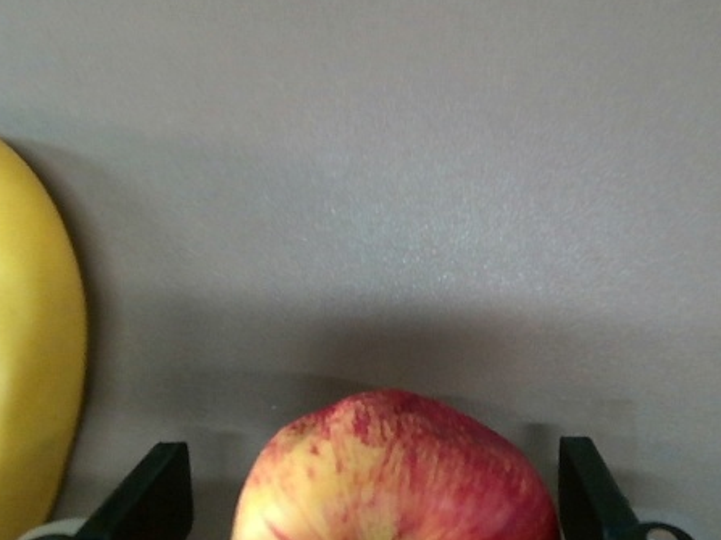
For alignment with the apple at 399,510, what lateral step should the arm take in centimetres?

0.7 centimetres to the right

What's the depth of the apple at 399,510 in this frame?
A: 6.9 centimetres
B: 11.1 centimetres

B

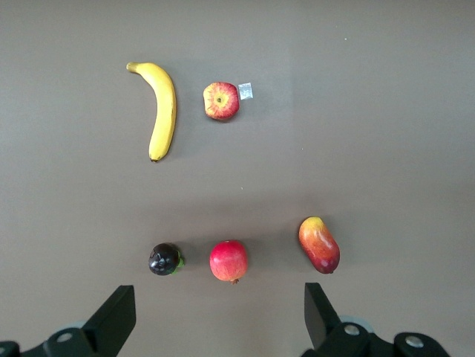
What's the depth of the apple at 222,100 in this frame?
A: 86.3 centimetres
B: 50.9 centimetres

B

